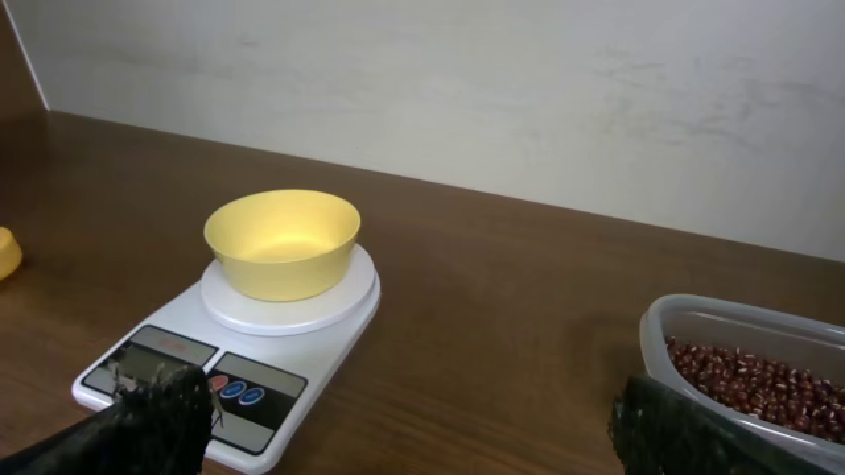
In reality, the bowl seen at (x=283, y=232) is 108 millimetres wide.
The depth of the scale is 307 millimetres.
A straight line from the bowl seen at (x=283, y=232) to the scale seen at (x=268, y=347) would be 122 millimetres long.
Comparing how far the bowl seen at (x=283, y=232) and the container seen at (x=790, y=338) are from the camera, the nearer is the container.
